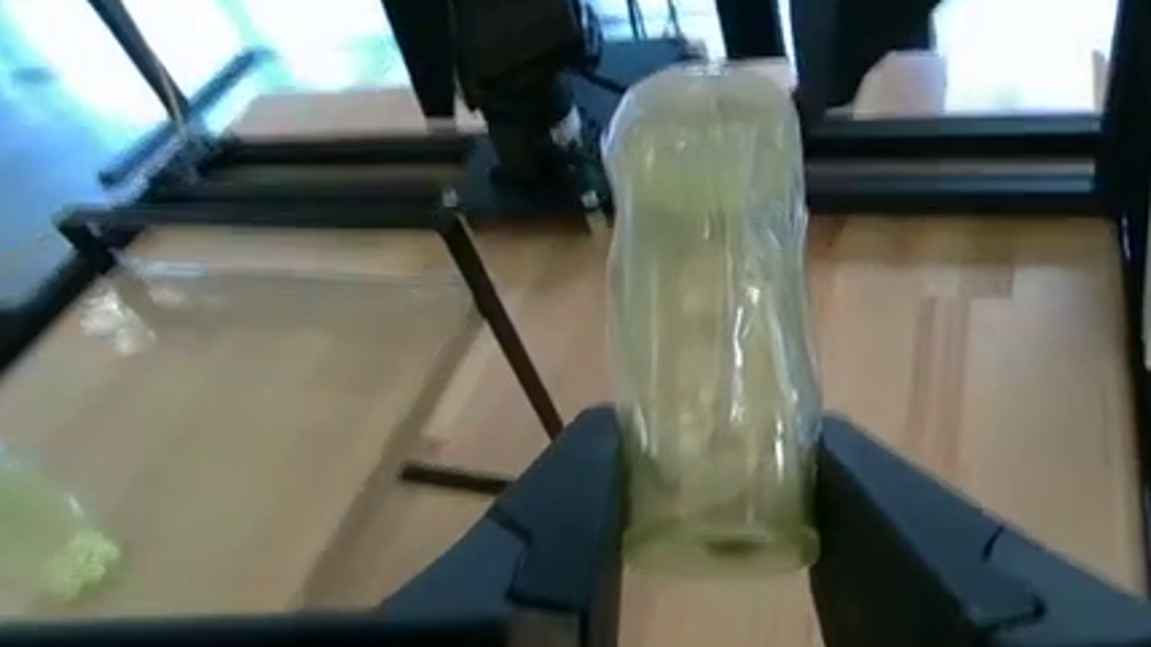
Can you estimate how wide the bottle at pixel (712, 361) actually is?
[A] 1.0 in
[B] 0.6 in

A

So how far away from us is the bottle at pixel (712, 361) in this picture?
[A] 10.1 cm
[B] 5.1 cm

A

